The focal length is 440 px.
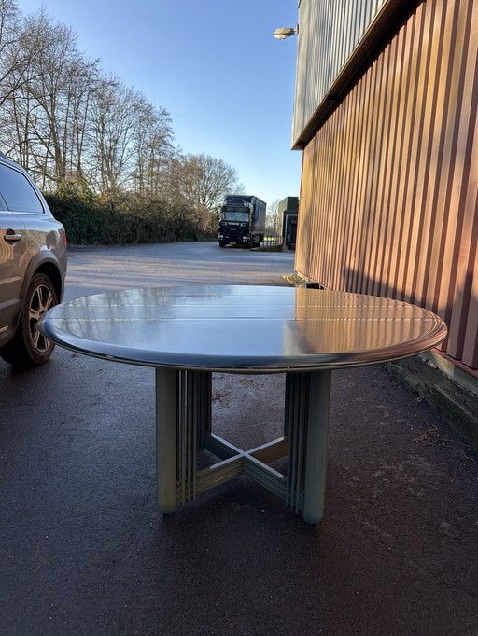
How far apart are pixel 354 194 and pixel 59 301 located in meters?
4.11

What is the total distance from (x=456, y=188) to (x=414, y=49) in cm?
179

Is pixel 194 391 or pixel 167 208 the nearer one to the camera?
pixel 194 391

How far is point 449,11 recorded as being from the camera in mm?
3525

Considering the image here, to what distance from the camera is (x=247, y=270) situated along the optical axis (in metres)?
15.6

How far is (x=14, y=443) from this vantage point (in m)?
2.93

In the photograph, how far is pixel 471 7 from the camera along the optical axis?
10.5ft

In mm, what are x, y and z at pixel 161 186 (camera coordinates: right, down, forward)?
(-7202, -12204, 40781)

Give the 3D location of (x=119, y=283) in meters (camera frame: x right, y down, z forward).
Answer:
(-2.97, -0.84, 10.95)

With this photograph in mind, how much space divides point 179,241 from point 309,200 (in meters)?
32.1

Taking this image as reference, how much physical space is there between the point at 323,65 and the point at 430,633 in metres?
8.22

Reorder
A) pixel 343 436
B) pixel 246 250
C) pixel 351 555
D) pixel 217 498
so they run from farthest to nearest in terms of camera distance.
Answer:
pixel 246 250 → pixel 343 436 → pixel 217 498 → pixel 351 555

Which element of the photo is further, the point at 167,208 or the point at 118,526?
the point at 167,208

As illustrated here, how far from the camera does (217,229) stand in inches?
2028

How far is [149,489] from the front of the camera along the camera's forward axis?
7.95 ft

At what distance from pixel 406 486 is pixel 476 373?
1012 mm

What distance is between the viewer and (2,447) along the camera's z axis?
287 centimetres

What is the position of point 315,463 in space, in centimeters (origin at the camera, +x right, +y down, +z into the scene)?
(35, 68, 205)

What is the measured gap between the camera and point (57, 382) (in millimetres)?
4137

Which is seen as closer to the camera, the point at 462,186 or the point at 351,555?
the point at 351,555

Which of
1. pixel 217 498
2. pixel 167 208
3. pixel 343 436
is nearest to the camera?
pixel 217 498

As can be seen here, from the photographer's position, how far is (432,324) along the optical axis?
6.23ft

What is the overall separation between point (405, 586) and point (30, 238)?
12.7ft
